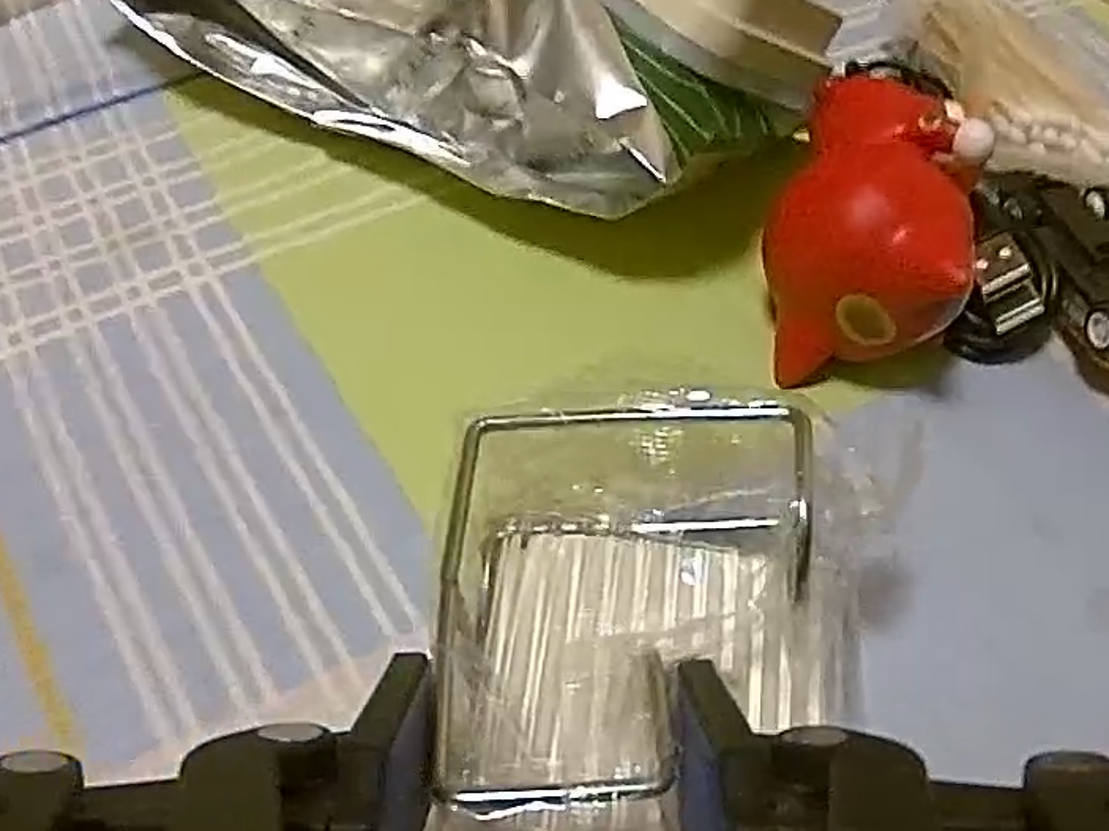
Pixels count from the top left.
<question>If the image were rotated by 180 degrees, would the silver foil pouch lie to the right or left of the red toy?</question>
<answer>Right.</answer>
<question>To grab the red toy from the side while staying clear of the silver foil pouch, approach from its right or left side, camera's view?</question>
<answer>Right.</answer>
